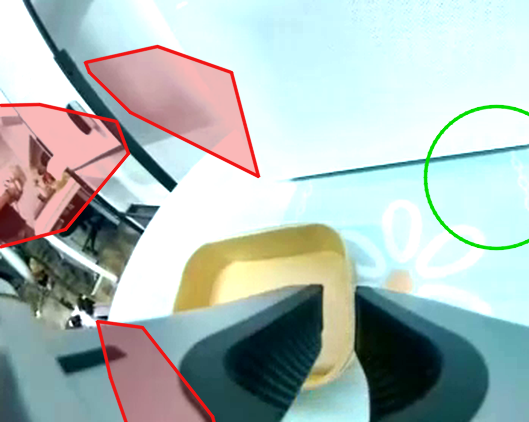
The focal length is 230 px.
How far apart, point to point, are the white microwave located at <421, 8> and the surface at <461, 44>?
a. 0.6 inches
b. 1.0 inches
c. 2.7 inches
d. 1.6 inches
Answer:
d.
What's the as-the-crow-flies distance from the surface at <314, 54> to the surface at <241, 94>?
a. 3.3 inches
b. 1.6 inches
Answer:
a.
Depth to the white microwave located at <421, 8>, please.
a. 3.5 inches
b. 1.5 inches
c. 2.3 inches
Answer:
a.
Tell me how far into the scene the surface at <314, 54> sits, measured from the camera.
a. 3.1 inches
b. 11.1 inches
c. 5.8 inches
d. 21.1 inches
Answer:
c.
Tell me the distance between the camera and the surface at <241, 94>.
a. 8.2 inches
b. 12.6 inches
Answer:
a.
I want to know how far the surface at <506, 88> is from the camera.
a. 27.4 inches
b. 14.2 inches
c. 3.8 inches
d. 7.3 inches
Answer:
c.
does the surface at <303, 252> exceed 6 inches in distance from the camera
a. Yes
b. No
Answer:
a.
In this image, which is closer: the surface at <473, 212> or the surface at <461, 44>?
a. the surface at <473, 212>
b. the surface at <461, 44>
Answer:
b.
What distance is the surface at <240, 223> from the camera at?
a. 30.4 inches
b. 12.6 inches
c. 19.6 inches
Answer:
b.
